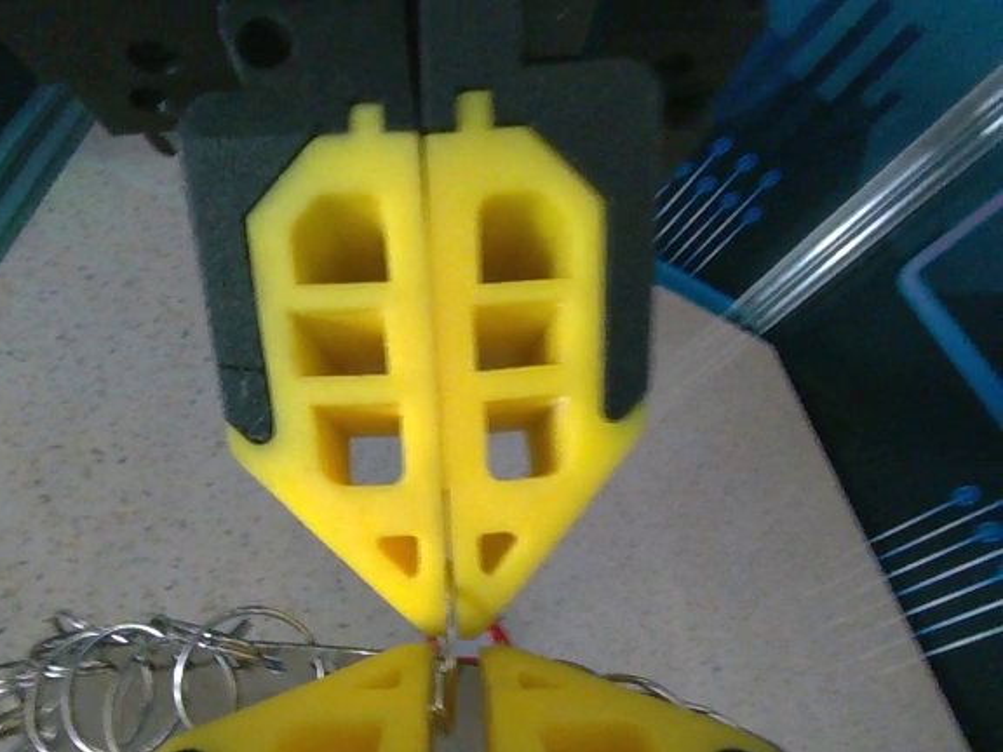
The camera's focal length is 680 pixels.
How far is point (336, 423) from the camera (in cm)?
8.6
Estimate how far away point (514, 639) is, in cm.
34.7
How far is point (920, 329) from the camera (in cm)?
67.7
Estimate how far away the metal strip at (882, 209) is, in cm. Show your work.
True size ~ 5.5 cm
Opposite edges: (863, 187), (897, 225)
Apparent size = sqrt((897 - 863)**2 + (225 - 187)**2) = 51 px
Depth = focal length * true size / apparent size = 680 * 5.5 / 51 = 73.3 cm
